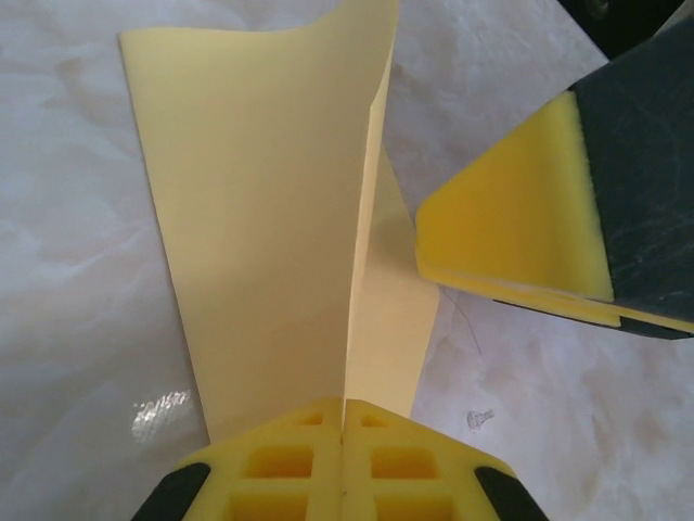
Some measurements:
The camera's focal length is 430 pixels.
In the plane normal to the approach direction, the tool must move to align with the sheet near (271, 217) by 1 inch left and 1 inch up.
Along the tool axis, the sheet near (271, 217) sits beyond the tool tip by 2 inches.
